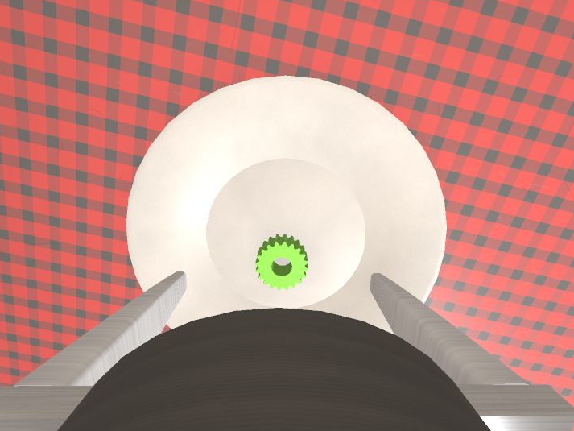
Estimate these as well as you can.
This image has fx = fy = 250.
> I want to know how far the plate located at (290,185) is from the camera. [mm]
I'd say 154mm.
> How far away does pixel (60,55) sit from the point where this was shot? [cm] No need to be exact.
Somewhere near 14cm.
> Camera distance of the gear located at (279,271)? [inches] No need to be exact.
Somewhere near 6in.
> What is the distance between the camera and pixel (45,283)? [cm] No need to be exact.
Roughly 18cm from the viewpoint.
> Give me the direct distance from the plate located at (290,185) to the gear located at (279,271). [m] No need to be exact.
I'd say 0.06m.
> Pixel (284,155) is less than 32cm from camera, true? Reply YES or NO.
YES
